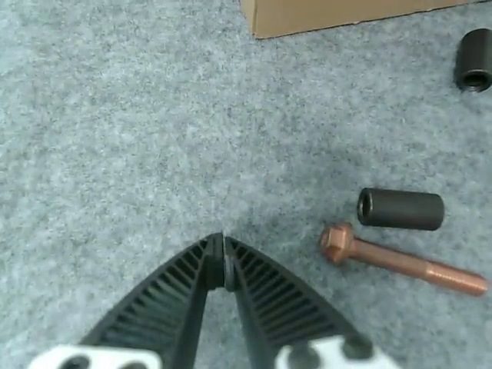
the empty sleeve width, estimated: 17 mm
line length the empty sleeve at (400, 209) to the loose bolt at (400, 265): 25 mm
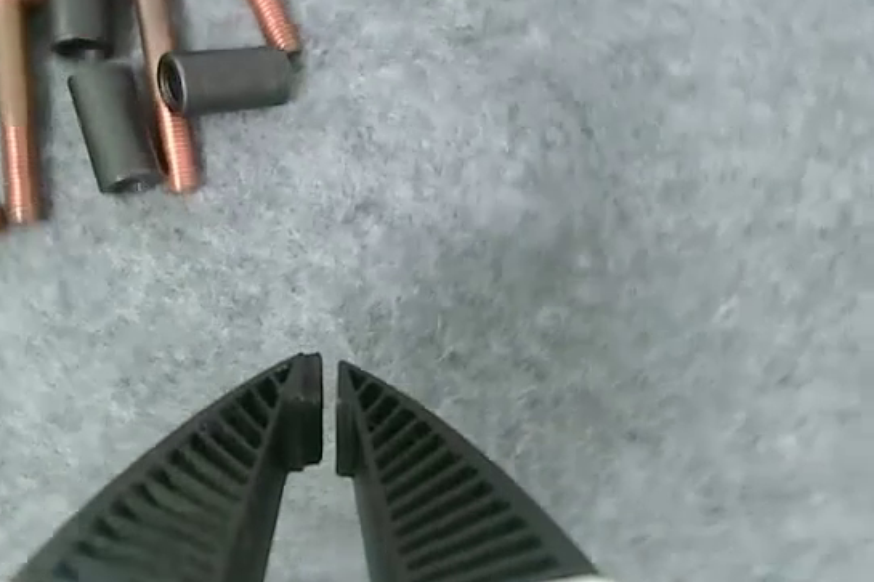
the sleeve width, estimated: 17 mm
line length the sleeve at (225, 79) to the bolt at (154, 47): 27 mm
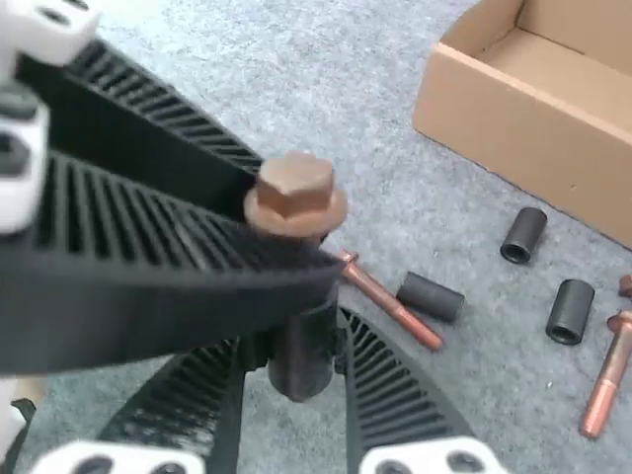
the bolt width, estimated: 17 mm
line length the bolt at (294, 194) to the upright black sleeve at (301, 346): 54 mm
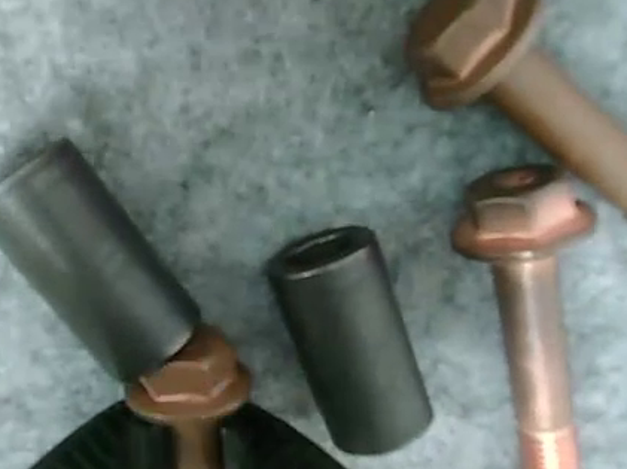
the short dark sleeve width, estimated: 18 mm
line length the bench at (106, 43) to the short dark sleeve at (347, 340): 58 mm
